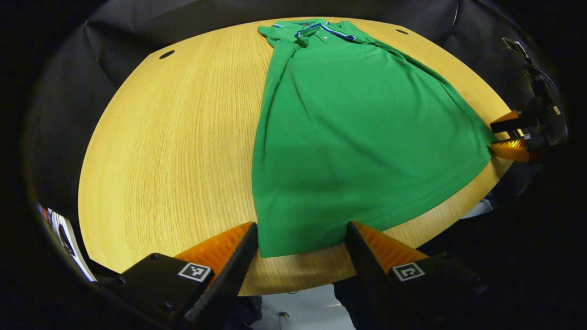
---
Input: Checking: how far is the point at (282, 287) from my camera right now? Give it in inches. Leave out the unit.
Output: 4.4
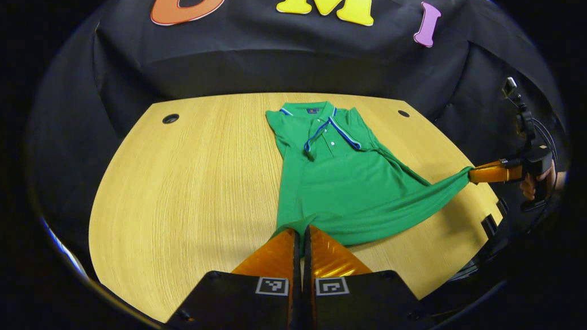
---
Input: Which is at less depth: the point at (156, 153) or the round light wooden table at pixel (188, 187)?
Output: round light wooden table at pixel (188, 187)
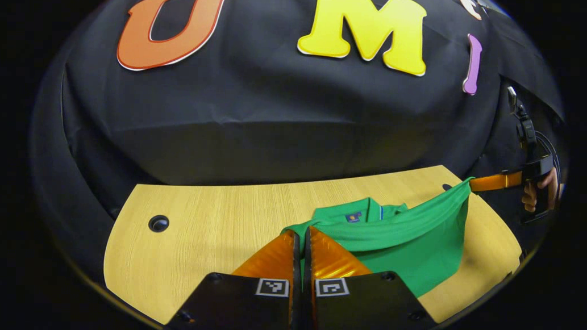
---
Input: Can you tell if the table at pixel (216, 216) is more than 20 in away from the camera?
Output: nope
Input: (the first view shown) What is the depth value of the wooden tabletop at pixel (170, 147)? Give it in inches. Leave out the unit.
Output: 6.8
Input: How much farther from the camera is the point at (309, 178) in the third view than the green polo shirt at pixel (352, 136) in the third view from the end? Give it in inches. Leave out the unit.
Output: 11.4
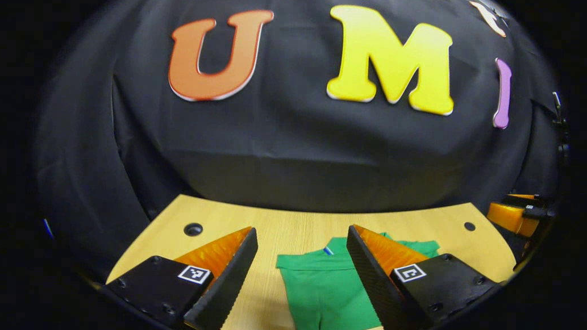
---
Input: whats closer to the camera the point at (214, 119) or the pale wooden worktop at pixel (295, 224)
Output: point at (214, 119)
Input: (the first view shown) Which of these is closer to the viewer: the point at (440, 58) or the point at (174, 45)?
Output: point at (440, 58)
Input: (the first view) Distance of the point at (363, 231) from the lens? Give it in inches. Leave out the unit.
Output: 4.6
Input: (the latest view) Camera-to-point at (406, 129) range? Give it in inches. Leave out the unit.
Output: 13.0
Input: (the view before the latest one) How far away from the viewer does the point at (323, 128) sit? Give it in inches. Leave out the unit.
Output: 14.7
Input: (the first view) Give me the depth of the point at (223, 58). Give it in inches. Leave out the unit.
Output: 10.4
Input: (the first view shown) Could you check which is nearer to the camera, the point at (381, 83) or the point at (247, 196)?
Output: point at (247, 196)
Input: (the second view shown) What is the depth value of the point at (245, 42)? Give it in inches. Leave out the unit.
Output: 15.8
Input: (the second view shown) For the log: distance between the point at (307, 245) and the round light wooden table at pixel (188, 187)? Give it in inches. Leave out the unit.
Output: 9.5
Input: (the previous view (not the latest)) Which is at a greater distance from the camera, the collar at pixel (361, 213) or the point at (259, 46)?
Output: collar at pixel (361, 213)
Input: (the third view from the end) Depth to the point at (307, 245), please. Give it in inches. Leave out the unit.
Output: 4.5
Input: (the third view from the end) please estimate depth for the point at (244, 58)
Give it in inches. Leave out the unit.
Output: 17.4
